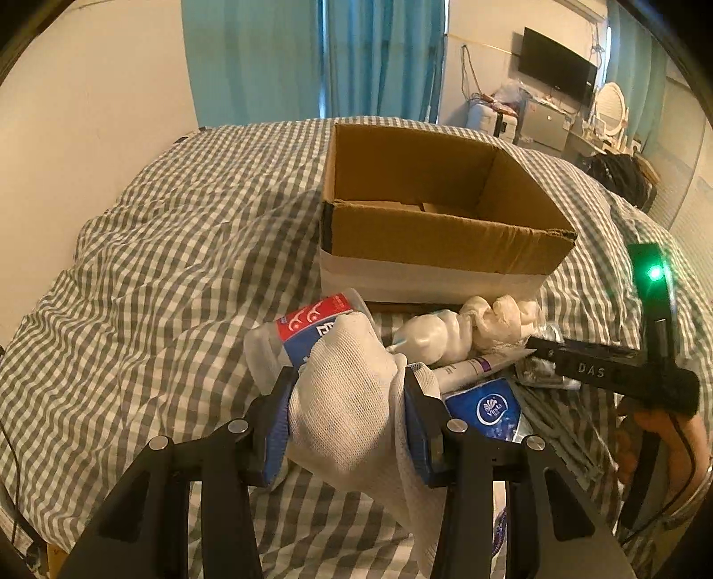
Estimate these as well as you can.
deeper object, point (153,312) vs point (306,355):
point (153,312)
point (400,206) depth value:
0.336 meters
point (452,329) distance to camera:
0.191 meters
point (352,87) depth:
1.638 meters
